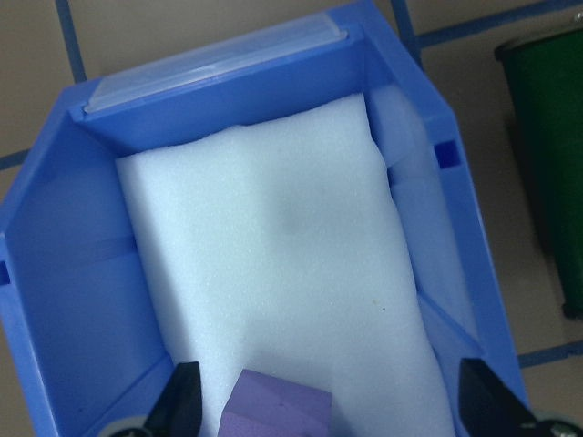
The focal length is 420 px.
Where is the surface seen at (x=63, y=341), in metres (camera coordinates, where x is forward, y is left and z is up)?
(0.195, 0.107, -0.057)

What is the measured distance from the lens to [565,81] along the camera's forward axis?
0.711ft

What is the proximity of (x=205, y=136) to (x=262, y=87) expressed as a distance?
55mm

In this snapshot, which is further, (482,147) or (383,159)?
(482,147)

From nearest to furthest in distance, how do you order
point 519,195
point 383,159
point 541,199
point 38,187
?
point 38,187, point 541,199, point 383,159, point 519,195

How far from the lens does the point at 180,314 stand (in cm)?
27.8

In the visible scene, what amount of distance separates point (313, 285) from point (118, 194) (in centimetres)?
14.0

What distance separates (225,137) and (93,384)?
0.159 m

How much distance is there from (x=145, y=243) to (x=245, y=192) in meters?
0.075

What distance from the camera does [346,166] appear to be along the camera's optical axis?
0.266 meters

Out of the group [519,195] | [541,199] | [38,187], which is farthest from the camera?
[519,195]

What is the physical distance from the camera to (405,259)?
26.4 cm

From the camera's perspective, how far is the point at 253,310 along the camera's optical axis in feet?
0.899

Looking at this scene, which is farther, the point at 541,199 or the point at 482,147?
the point at 482,147

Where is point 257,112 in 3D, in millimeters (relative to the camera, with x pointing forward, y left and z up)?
(267, 24, 68)

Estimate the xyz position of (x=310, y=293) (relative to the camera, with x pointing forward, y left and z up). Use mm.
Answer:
(270, -10, -48)

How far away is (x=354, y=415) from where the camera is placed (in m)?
0.269

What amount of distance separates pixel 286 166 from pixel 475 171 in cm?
13.1

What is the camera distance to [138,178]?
10.93 inches

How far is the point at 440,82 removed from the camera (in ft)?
0.950

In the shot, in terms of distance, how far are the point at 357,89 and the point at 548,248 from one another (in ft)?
0.551

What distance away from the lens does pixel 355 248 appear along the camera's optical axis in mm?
267

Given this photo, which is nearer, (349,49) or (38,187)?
(38,187)
